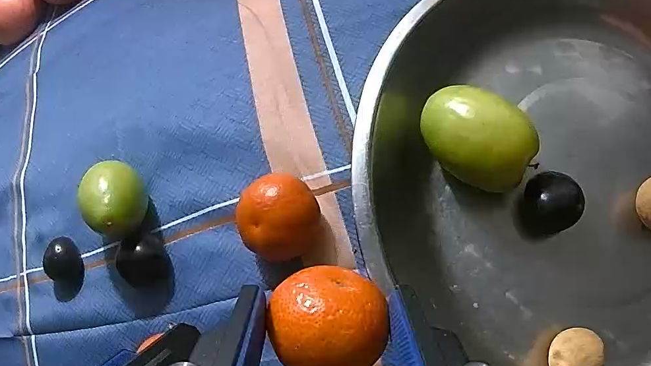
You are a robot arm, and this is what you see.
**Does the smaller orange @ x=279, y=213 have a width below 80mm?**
yes

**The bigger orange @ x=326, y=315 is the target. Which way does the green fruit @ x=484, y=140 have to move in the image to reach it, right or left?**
left

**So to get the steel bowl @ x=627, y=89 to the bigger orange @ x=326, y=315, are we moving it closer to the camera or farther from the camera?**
closer

